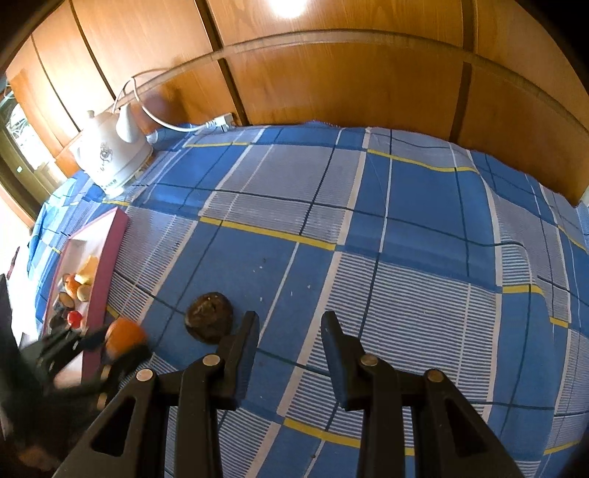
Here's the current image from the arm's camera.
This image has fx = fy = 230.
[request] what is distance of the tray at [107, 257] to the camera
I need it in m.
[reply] ~0.236 m
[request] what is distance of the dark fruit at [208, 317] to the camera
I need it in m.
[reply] ~0.173 m
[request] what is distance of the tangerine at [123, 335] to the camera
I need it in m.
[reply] ~0.137 m
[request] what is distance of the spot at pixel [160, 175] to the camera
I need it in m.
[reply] ~0.338 m
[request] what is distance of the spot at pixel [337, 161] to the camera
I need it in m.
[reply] ~0.267 m
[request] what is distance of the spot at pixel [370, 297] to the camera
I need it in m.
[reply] ~0.179 m
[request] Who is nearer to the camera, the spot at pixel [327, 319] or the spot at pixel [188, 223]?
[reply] the spot at pixel [327, 319]
